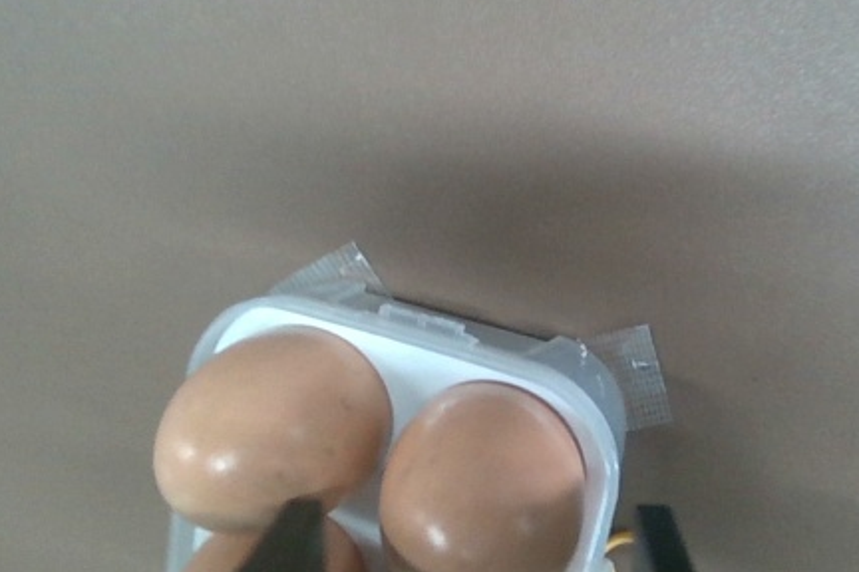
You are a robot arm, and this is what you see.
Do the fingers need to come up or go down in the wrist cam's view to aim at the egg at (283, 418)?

Move up in the image.

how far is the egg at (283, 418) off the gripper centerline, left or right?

Approximately 3.9 centimetres left.

